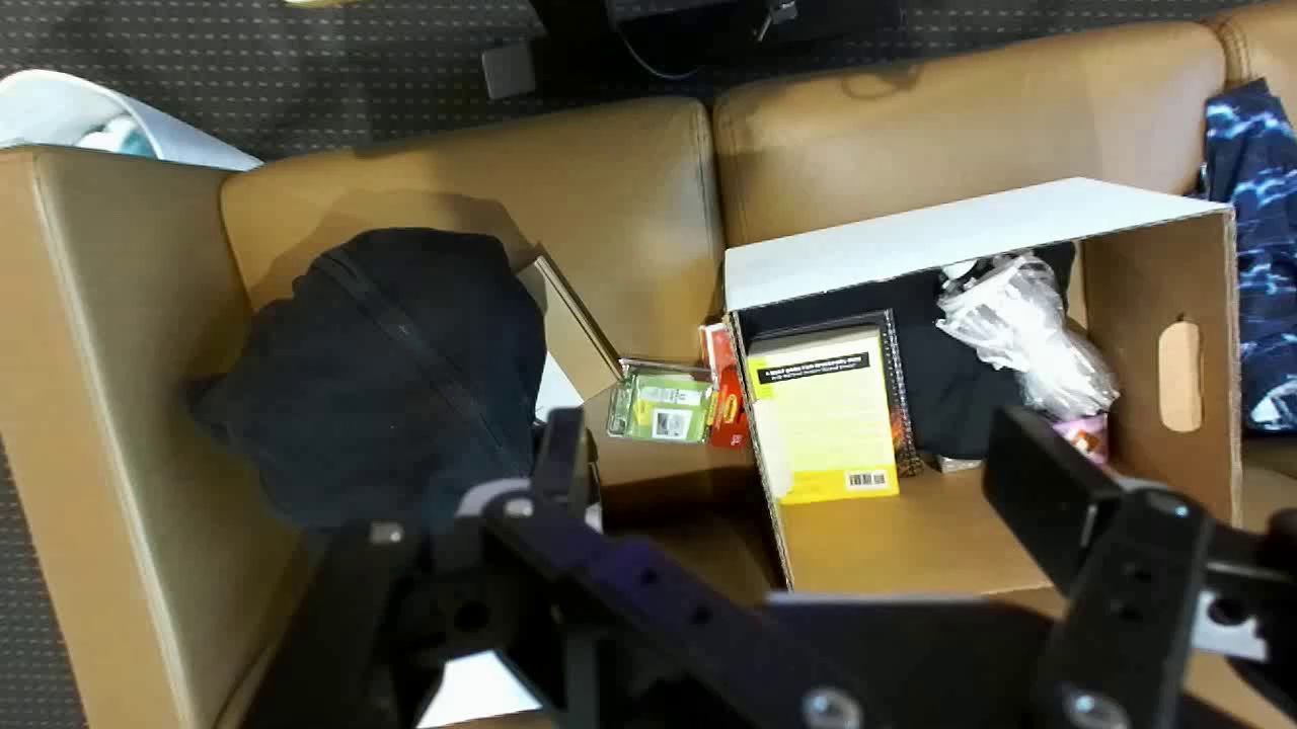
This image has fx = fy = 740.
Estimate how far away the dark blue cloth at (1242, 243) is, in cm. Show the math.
True span ~ 39.2 cm
Opposite edges: (1242, 84), (1242, 421)
Span in the image = 421 - 84 = 337 px
Distance from the camera = focal length * true span / span in the image = 740 * 39.2 / 337 = 86.1 cm
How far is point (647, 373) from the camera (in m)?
0.868
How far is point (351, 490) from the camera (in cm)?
64.9
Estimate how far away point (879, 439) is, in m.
0.833
